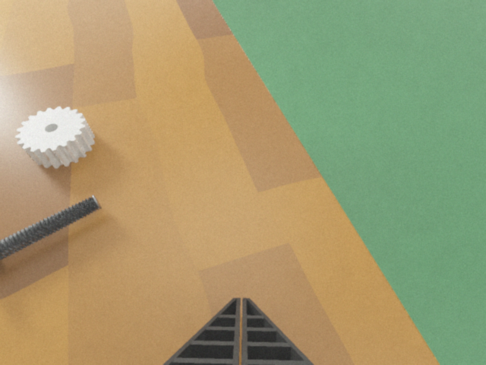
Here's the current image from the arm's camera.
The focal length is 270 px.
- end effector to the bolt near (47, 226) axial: 2.5 centimetres
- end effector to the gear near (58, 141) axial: 5.9 centimetres
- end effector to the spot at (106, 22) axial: 19.7 centimetres
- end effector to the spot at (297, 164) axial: 7.8 centimetres
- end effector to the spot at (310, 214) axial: 5.1 centimetres
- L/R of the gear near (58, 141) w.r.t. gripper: Left
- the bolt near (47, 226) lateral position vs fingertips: 10.5 centimetres left
